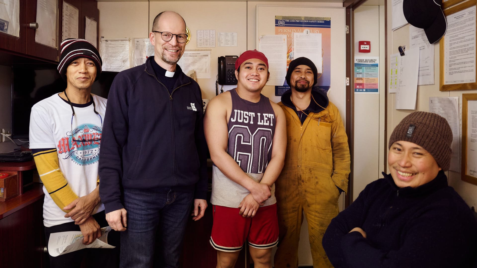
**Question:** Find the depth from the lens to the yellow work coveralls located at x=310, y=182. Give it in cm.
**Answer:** 186 centimetres

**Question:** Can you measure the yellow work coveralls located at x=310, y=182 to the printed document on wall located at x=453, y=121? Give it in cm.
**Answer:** 78 centimetres

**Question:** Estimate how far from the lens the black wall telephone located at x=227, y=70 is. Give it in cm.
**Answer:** 221 centimetres

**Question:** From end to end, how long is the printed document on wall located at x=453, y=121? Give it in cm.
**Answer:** 30 centimetres

